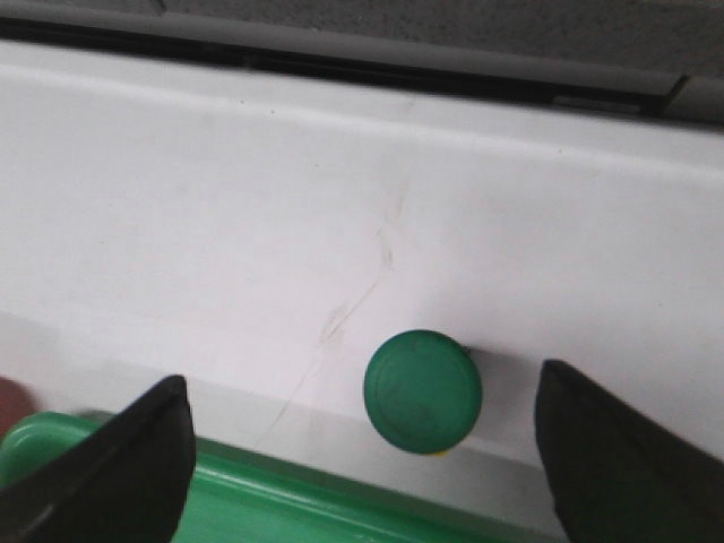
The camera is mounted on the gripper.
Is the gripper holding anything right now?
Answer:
No, the fingers are open with nothing gripped between them.
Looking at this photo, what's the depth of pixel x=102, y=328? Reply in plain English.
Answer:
From the lens, pixel x=102, y=328 is about 28.1 centimetres away.
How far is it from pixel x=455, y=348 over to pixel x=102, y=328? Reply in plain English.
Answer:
From pixel x=455, y=348 to pixel x=102, y=328 it is 18.8 centimetres.
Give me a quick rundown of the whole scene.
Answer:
The camera looks down at a white surface with a small round green object on it, showing a bit of yellow at its lower edge. Part of a green tray-like object runs along the bottom, with a reddish object at the left edge and a dark strip and grey surface along the top. Two blurry dark gripper fingers come in at the lower left and lower right.
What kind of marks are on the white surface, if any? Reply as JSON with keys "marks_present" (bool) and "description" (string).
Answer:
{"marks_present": true, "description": "faint brownish scuffs or scratch-like streaks near the middle"}
